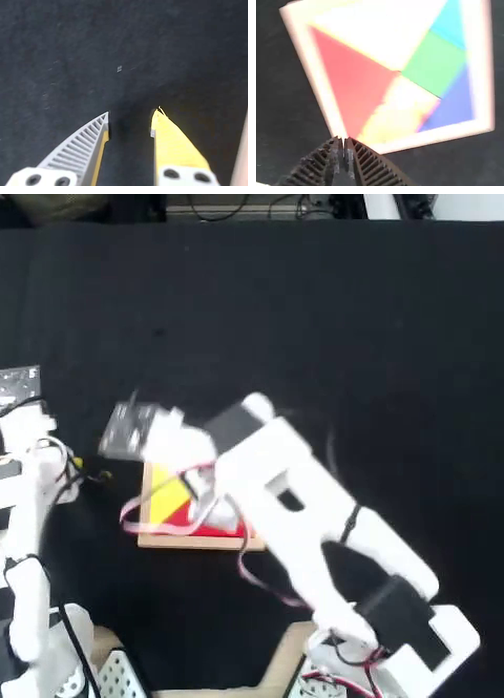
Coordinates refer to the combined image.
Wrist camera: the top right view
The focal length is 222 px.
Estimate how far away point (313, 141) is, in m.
0.191
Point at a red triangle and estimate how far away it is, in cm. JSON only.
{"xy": [348, 93], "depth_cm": 17.2}
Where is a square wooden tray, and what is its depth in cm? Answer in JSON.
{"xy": [306, 64], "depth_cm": 16.2}
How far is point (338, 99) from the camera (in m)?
0.174
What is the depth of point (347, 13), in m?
0.148
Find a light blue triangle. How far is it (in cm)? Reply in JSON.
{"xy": [450, 27], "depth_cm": 15.3}
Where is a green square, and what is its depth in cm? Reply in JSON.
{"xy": [433, 61], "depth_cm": 16.2}
